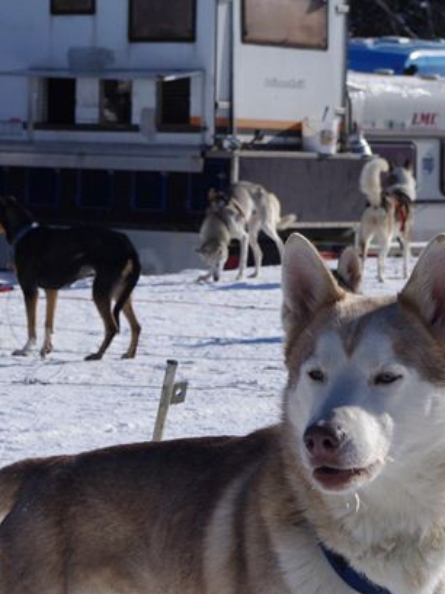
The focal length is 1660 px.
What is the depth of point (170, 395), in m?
5.590
